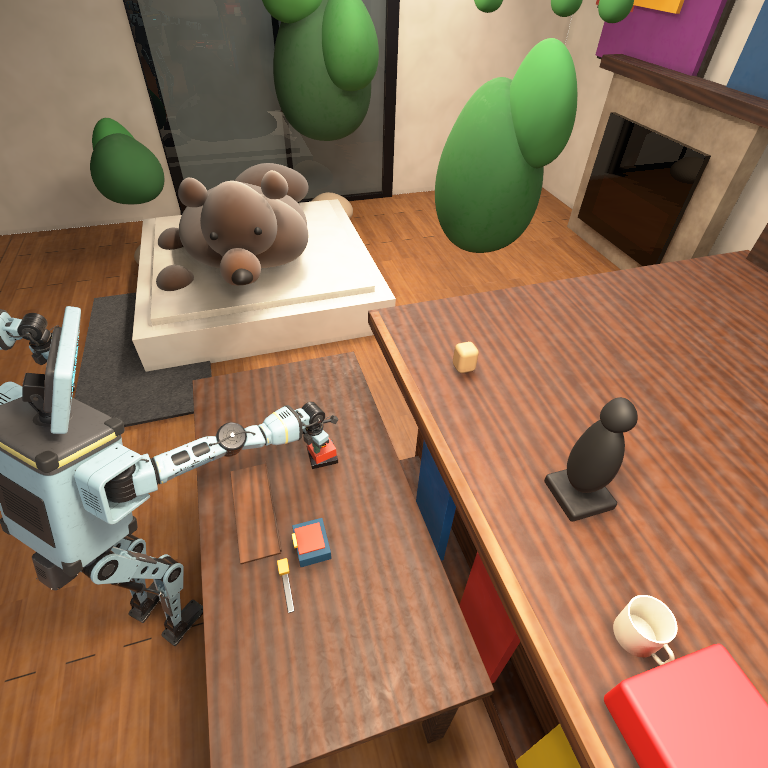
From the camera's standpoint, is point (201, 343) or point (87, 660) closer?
point (87, 660)

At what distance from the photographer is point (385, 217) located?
548.7cm

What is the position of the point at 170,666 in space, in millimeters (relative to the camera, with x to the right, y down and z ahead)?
(-956, 1266, 2169)

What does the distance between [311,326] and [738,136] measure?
132.88 inches

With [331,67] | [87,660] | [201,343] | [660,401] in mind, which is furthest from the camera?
[331,67]

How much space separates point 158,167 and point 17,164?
170.8 centimetres

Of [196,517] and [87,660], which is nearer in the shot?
[87,660]

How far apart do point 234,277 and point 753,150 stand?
371.6cm

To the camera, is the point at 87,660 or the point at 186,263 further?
the point at 186,263

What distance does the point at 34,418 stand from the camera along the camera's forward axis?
141.8 cm

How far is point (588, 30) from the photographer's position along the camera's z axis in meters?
5.016

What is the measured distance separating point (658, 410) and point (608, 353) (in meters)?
0.334

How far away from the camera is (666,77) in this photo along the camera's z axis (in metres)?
3.854

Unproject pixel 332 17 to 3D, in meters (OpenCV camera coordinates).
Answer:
(-0.393, -2.799, 3.697)

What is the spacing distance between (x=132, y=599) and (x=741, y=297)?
3269mm

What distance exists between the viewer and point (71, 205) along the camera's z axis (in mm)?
4966

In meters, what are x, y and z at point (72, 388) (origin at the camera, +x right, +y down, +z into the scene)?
(-0.830, 0.012, 1.290)

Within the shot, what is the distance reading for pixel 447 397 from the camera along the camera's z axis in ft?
5.966

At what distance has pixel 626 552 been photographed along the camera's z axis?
1.387 m

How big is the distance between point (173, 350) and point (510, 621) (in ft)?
9.606

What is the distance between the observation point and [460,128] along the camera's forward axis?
266.2cm

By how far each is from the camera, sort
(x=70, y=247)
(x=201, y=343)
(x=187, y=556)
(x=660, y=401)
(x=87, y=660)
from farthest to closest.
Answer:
(x=70, y=247), (x=201, y=343), (x=187, y=556), (x=87, y=660), (x=660, y=401)

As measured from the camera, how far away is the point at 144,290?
3.741 metres
